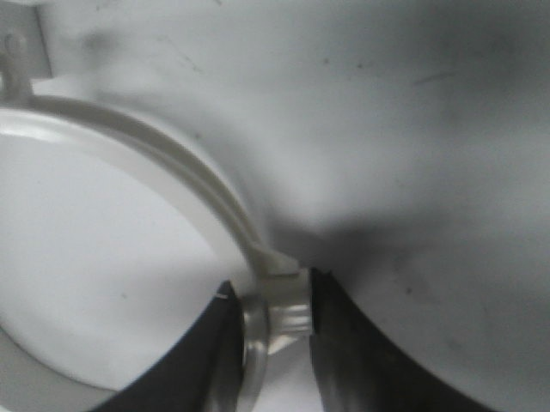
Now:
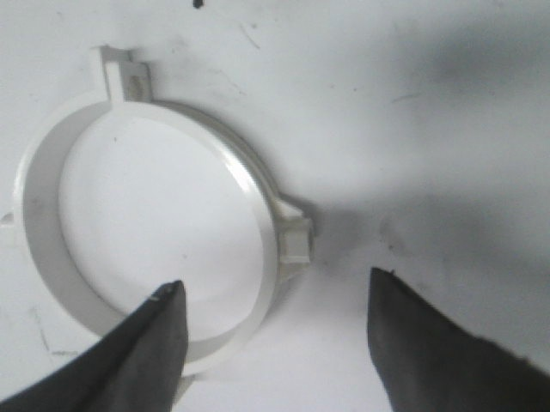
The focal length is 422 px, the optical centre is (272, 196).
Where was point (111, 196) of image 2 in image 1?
[23, 214]
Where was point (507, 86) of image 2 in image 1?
out of view
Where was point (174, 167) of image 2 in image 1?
[107, 176]
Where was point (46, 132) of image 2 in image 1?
out of view
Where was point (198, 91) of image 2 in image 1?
[136, 68]
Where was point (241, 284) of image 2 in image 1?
hidden
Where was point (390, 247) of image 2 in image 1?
[407, 290]
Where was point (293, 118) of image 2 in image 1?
[270, 108]
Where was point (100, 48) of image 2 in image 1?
out of view
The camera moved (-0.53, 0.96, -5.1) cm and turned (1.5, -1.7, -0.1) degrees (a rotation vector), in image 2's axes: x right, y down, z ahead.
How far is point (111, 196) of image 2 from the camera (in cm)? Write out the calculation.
In image 1: (23, 214)
Lens distortion: small
With the camera's turn undone = (23, 214) rotated by (-1.5, 1.7, 0.1) degrees = (39, 224)
Shift in x = 39 - 111 = -72 px
Pixels from centre = 39 - 272 = -233 px
Depth = (focal length * move right - pixels from centre * move ahead) / shift = (422 * (-0.53) - (-233) * (-5.1)) / (-72) = (-223.66 - 1188.3) / (-72) = -1411.96 / (-72) = 19.6 cm
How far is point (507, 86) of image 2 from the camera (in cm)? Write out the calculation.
In image 1: out of view, so can't triangulate
Depth by eye ≈ 14.9 cm
